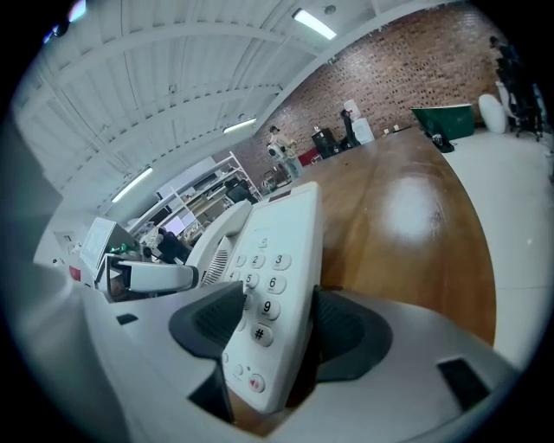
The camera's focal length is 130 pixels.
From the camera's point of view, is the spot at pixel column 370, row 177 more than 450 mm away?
No

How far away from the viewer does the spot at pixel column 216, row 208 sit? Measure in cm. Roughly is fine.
364 cm

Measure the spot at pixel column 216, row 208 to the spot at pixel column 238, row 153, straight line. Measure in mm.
3800 mm

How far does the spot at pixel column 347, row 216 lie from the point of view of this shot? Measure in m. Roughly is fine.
0.19 m

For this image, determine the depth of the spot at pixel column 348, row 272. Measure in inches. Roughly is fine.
5 in

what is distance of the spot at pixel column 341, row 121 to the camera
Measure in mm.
2511 mm

